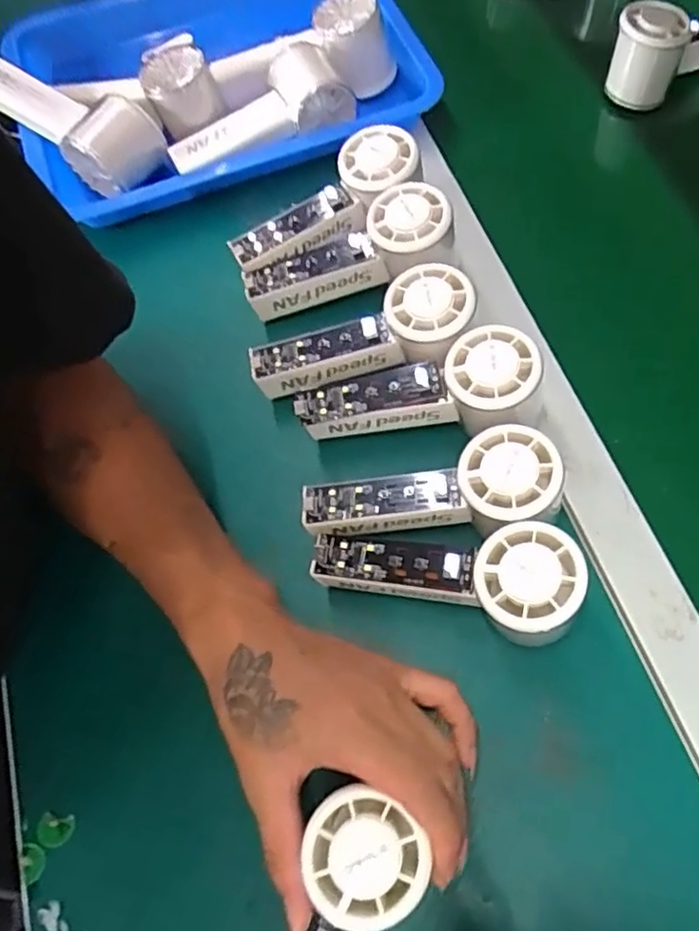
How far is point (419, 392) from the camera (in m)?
0.379
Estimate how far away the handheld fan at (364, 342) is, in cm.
41.2
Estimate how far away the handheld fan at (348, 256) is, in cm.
44.1
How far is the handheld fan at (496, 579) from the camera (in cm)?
36.2
